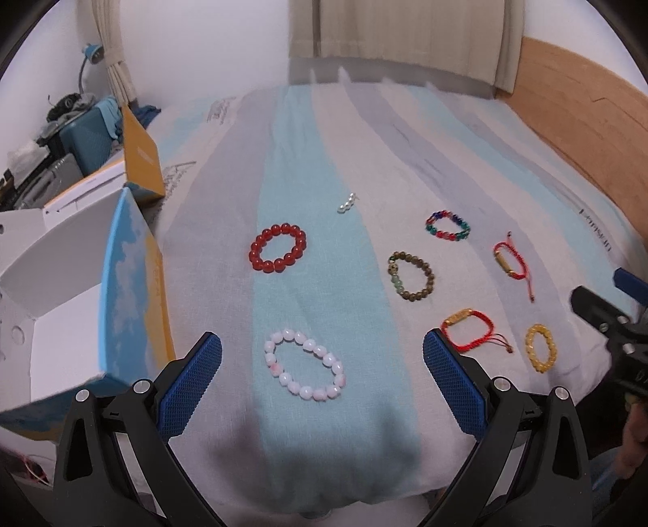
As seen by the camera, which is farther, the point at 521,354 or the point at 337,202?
the point at 337,202

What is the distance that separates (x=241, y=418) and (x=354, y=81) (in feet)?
4.408

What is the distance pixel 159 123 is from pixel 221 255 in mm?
973

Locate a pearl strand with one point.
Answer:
[346,204]

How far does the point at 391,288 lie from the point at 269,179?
297 millimetres

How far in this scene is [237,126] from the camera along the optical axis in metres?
0.674

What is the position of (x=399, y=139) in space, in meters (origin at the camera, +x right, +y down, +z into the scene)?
(0.202, -0.331, 0.569)

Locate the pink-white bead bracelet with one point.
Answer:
(303, 369)

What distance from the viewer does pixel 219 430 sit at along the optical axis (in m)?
0.172

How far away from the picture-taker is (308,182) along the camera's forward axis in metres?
0.412

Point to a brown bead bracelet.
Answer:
(411, 275)

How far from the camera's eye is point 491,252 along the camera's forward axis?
299 millimetres

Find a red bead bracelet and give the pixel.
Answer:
(278,247)

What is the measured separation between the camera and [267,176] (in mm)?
433

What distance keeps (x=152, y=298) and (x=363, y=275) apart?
23.3 cm

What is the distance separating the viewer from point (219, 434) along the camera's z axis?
0.170 metres

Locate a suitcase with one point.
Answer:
(80, 129)

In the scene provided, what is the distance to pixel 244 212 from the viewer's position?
357 mm

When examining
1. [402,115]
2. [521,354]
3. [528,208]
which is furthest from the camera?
[402,115]

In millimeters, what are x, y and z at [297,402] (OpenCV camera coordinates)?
(-22, 117, 193)

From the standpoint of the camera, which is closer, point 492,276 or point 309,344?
point 309,344

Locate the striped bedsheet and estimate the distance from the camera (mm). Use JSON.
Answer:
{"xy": [308, 162], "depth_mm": 470}

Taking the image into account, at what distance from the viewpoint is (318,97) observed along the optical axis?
2.678 feet
